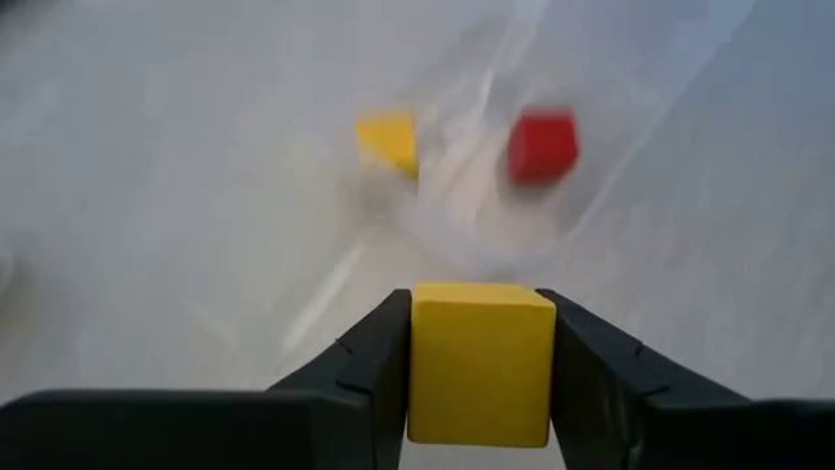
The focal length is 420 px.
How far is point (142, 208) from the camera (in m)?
0.238
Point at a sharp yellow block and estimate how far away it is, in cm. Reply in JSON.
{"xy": [482, 363], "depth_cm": 8.2}
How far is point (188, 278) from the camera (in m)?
0.228
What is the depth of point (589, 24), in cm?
29.4
